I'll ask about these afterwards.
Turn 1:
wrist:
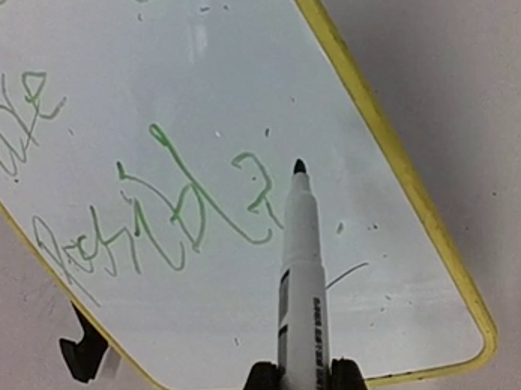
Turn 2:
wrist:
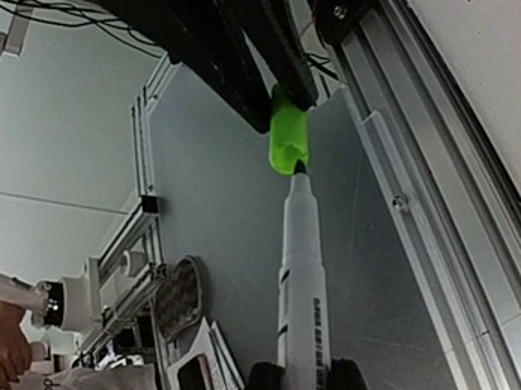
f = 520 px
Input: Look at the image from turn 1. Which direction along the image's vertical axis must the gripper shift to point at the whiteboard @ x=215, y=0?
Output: That's a move up.
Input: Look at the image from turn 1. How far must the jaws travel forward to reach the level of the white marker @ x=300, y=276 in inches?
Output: About 0.7 inches along the axis.
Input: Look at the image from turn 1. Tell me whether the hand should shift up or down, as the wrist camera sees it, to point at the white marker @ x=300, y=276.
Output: Shift up.
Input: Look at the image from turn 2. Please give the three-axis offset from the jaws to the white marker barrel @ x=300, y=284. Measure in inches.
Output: The white marker barrel @ x=300, y=284 is 0.1 inches to the left, 0.5 inches up and 0.6 inches forward.
